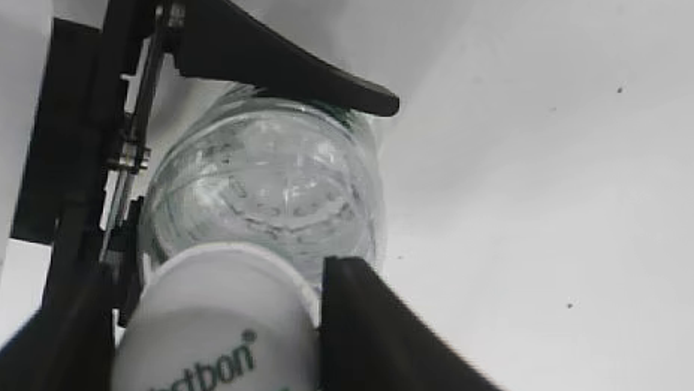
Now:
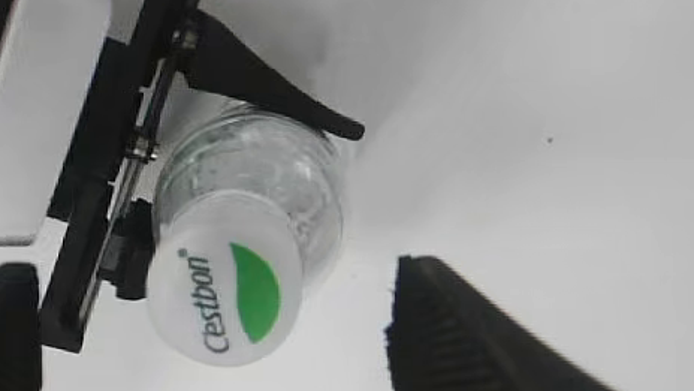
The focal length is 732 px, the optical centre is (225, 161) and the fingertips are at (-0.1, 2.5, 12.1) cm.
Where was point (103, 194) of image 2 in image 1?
[90, 212]
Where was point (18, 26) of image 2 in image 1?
out of view
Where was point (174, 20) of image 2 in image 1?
out of view
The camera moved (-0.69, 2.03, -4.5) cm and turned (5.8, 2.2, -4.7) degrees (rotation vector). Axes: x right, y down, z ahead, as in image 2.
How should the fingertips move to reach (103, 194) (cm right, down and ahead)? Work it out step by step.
Match in image 1: (90, 212)
Lens distortion: small
With the camera's turn undone = (90, 212) rotated by (-5.8, -2.2, 4.7) degrees = (52, 275)
Disparity in y = 275 - 194 = 81 px
Pixels from centre = 275 - 161 = 114 px
Depth = (focal length * move down - pixels from centre * move ahead) / disparity = (732 * 2.03 - 114 * (-4.5)) / 81 = (1485.96 - (-513)) / 81 = 1998.96 / 81 = 24.7 cm
Right of the camera = (x - centre x) * depth / focal length = (103 - 225) * 24.7 / 732 = -4.1 cm
Down from the camera = (y - centre y) * depth / focal length = (194 - 161) * 24.7 / 732 = 1.1 cm
Offset = (right, down, depth) - fingertips = (-4.1, 1.1, 24.7) - (-0.1, 2.5, 12.1) = (-4.0, -1.4, 12.6) cm
Would the fingertips close on that exact spot? no
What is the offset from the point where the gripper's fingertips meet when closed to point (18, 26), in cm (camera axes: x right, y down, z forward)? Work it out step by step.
Match in image 1: out of view, so can't triangulate
Depth by eye ≈ 16.9 cm
Right of the camera = (x - centre x) * depth / focal length = (18 - 225) * 16.9 / 732 = -4.8 cm
Down from the camera = (y - centre y) * depth / focal length = (26 - 161) * 16.9 / 732 = -3.1 cm
Offset = (right, down, depth) - fingertips = (-4.8, -3.1, 16.9) - (-0.1, 2.5, 12.1) = (-4.7, -5.6, 4.8) cm
Would the fingertips close on that exact spot? no
